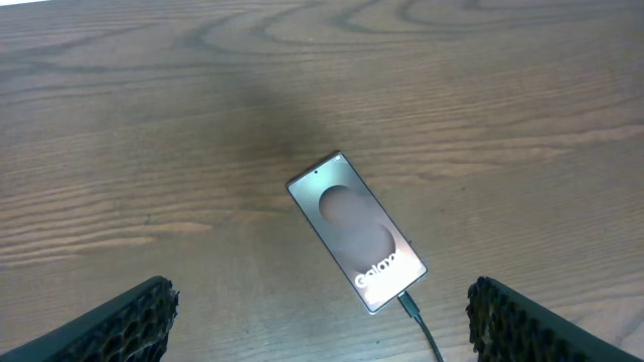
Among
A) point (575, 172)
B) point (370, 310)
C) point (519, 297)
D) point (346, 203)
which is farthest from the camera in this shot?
point (575, 172)

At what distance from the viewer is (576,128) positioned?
418mm

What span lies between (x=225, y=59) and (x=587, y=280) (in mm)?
499

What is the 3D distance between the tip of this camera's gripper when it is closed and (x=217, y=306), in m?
0.272

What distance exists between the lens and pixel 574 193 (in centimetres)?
39.0

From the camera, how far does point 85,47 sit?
413mm

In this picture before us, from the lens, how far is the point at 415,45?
0.444m

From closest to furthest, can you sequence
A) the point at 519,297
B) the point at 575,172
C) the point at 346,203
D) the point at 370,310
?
the point at 519,297 < the point at 370,310 < the point at 346,203 < the point at 575,172

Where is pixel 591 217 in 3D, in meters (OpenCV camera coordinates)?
(0.315, 0.043, 0.381)

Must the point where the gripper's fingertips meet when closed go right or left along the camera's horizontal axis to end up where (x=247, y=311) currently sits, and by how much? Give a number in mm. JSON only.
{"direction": "left", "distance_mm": 77}

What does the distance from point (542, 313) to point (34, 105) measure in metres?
0.517

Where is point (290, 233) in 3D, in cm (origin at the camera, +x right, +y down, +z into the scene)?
(-3.7, 5.7, 35.5)

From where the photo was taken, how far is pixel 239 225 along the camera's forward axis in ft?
1.162

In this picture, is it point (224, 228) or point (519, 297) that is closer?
point (519, 297)

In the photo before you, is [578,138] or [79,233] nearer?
[79,233]

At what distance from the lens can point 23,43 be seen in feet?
1.343

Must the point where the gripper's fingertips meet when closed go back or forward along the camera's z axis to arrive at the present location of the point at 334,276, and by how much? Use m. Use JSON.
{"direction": "forward", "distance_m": 0.249}

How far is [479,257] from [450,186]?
8.5cm

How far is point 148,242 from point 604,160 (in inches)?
21.60

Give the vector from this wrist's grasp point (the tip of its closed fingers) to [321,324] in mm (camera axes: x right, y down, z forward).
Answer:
(-2, 111, 233)

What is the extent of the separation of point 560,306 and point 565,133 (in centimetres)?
21.4

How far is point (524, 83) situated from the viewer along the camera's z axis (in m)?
0.435

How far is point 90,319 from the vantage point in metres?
0.068

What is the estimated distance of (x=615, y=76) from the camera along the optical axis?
44.8 cm

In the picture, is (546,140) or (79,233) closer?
(79,233)

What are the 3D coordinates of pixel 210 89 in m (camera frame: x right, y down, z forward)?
(-0.141, -0.113, 0.404)
